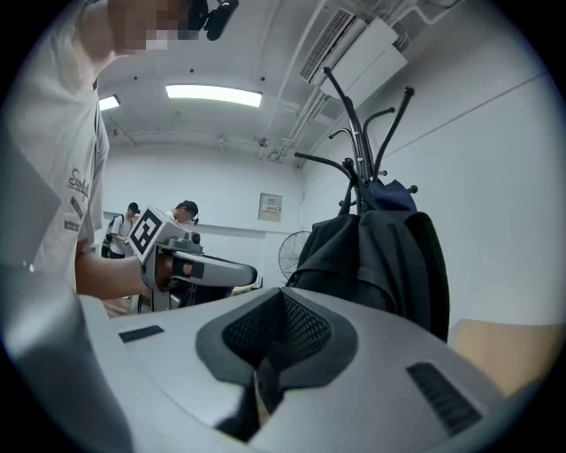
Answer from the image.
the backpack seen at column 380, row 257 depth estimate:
6 inches
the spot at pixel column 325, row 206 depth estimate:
80 inches
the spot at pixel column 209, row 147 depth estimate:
92 inches
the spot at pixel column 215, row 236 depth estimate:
89 inches
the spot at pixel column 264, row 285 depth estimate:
94 inches
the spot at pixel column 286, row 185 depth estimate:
107 inches
